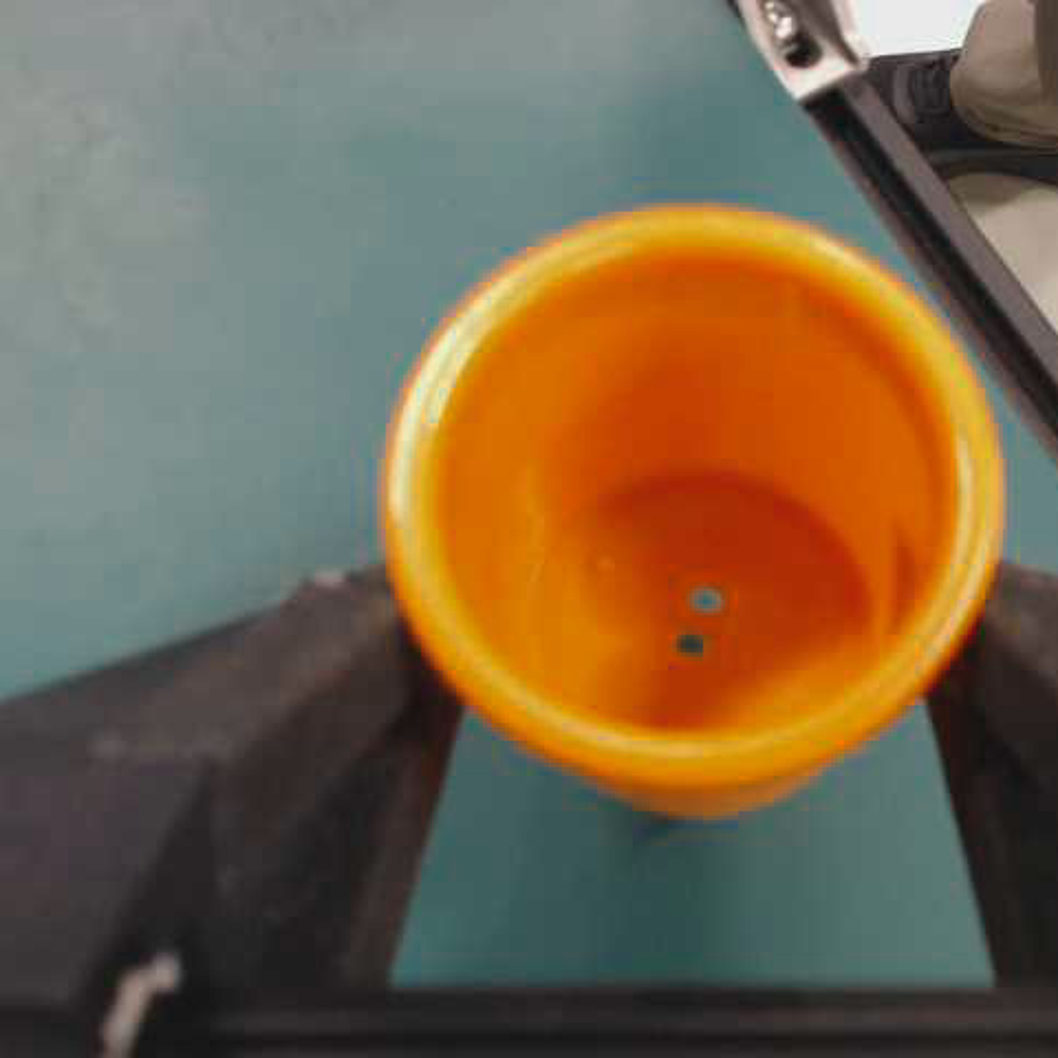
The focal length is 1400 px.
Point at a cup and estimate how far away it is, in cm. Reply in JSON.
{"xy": [691, 494], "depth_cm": 16.7}
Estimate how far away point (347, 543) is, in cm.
20.3
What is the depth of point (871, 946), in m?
0.192
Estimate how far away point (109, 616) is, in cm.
19.8
